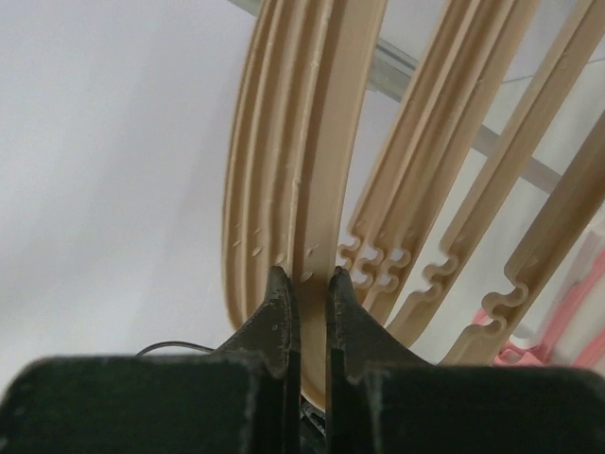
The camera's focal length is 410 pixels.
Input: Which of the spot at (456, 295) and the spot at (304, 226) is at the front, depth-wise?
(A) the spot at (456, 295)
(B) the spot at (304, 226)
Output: B
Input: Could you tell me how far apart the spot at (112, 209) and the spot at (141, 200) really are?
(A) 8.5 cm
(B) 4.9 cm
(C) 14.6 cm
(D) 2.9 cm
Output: B
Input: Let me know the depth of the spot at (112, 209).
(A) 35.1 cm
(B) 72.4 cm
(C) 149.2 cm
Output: B
